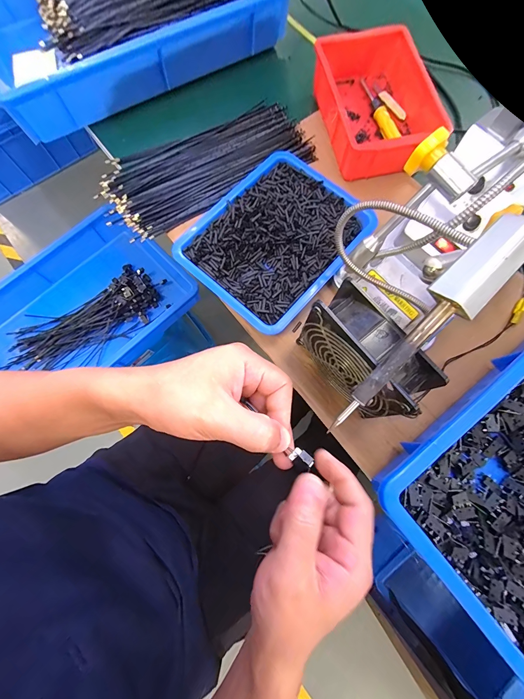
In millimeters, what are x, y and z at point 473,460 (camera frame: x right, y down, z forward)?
(224, 117, 320)

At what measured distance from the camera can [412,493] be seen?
0.285 m

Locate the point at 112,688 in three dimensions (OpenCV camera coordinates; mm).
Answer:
(-117, 265, 235)

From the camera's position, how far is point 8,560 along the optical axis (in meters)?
0.224

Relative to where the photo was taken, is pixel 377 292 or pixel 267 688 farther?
pixel 377 292

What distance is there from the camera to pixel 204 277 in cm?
36.9

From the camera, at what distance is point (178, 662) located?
12.66 inches

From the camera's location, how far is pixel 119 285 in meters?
0.641

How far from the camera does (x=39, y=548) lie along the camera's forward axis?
0.254 metres

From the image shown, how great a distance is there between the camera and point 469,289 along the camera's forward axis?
20.0 centimetres

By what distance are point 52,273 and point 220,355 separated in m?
0.639

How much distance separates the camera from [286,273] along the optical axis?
37.5 centimetres

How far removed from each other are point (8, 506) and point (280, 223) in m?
0.405

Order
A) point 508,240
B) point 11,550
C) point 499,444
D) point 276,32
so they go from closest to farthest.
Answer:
point 508,240, point 11,550, point 499,444, point 276,32

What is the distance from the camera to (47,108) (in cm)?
40.8

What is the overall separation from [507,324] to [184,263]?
0.406m

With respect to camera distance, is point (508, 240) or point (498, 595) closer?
point (508, 240)

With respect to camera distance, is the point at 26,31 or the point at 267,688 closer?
the point at 267,688

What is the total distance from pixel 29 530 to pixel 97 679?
0.124 m

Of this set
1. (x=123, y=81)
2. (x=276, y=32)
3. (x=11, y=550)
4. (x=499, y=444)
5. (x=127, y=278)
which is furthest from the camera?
(x=127, y=278)

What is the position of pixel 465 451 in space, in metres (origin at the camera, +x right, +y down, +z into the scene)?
(0.216, 0.108, 0.319)

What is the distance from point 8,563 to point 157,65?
2.016ft

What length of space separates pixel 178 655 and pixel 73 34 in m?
0.845
